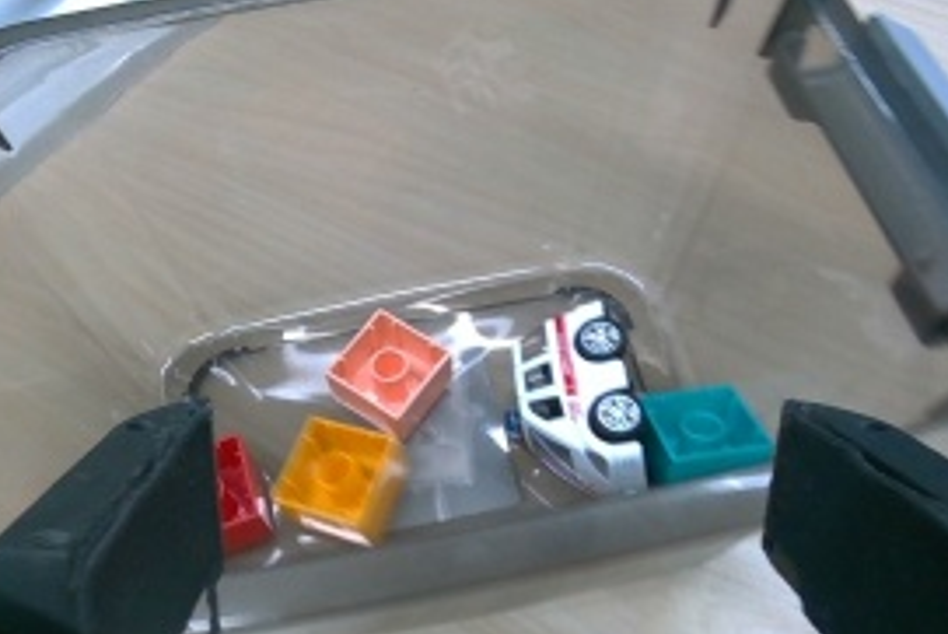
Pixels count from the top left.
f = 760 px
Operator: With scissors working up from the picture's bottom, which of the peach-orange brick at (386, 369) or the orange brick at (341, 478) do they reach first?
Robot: The orange brick
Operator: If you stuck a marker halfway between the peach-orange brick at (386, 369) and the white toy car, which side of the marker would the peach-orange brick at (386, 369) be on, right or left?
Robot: Left
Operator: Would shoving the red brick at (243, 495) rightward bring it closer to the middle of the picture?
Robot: Yes
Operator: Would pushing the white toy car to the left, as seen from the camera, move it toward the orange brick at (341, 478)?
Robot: Yes
